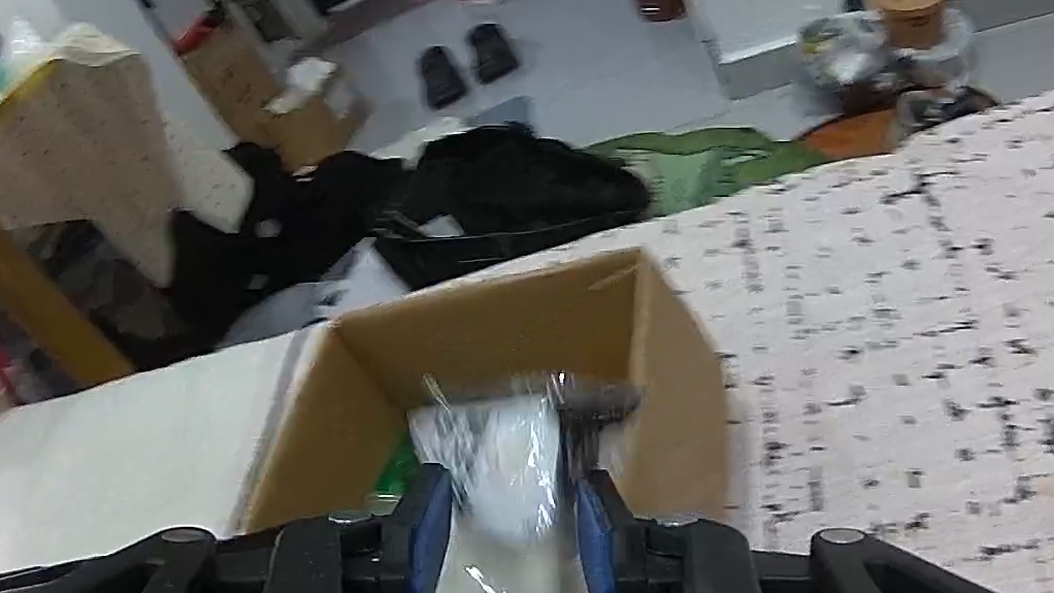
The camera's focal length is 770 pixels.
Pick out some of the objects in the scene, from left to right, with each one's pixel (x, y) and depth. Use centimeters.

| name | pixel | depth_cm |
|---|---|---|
| cardboard box | [228, 69] | 180.2 |
| cardboard box | [305, 128] | 182.4 |
| black shoe | [443, 84] | 183.5 |
| black shoe | [495, 58] | 181.2 |
| black bag | [513, 192] | 110.1 |

